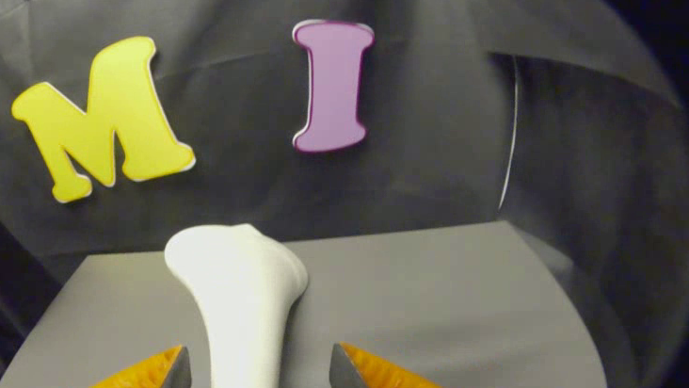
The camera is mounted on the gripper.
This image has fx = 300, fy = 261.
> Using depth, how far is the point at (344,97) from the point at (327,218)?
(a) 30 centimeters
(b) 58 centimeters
(a) 30 centimeters
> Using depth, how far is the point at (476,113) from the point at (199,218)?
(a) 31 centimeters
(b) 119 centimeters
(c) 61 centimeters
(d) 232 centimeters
(c) 61 centimeters
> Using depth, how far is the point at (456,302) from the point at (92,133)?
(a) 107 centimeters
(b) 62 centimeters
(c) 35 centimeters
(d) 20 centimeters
(b) 62 centimeters
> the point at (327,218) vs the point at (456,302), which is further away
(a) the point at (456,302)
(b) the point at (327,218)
(b) the point at (327,218)
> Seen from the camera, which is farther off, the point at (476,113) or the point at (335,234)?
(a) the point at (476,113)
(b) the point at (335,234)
(b) the point at (335,234)
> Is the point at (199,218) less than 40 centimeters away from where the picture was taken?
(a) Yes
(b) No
(b) No
